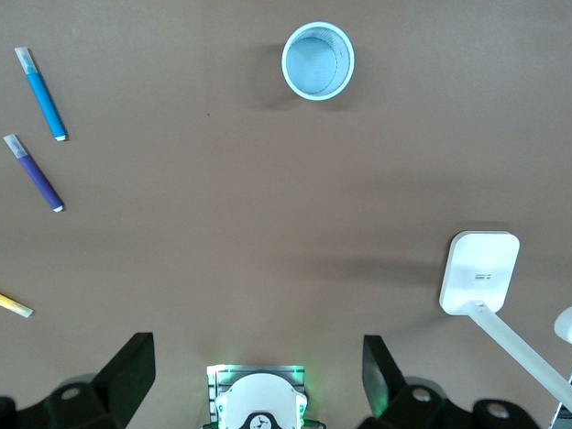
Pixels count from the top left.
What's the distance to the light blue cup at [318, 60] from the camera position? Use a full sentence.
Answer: The range from the camera to the light blue cup at [318, 60] is 519 millimetres.
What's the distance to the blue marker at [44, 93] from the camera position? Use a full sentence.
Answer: The range from the camera to the blue marker at [44, 93] is 521 millimetres.
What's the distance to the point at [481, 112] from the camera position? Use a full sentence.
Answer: The range from the camera to the point at [481, 112] is 557 millimetres.
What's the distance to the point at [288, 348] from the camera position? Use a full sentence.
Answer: The range from the camera to the point at [288, 348] is 704 millimetres.
